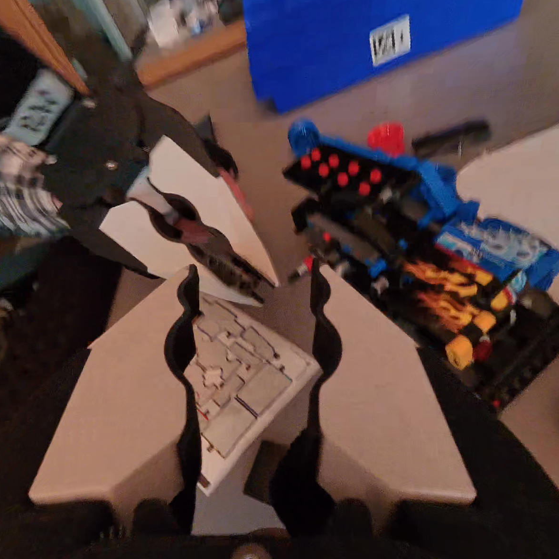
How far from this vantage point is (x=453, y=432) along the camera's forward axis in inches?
2.86

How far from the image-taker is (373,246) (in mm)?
198

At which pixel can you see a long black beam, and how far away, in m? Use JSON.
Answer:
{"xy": [539, 351], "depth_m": 0.198}

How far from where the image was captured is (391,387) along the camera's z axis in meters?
0.082

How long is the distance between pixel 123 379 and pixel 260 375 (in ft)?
0.603

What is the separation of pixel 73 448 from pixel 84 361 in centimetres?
2.4

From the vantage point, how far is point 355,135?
40.2 cm

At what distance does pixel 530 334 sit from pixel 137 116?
237 mm

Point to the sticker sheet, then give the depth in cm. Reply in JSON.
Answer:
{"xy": [243, 371], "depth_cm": 26.3}

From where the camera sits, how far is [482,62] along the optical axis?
0.408m

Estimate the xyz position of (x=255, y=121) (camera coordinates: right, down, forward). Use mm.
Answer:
(-33, -196, 496)

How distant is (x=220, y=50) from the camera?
0.687 meters

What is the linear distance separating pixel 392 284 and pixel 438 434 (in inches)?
6.12

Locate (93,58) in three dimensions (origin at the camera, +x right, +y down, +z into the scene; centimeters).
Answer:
(-180.0, -209.7, 371.1)

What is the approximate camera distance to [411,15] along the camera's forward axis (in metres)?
0.417

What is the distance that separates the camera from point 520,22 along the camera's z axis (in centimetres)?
43.1

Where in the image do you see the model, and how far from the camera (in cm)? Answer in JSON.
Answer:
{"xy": [416, 253], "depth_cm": 20.2}
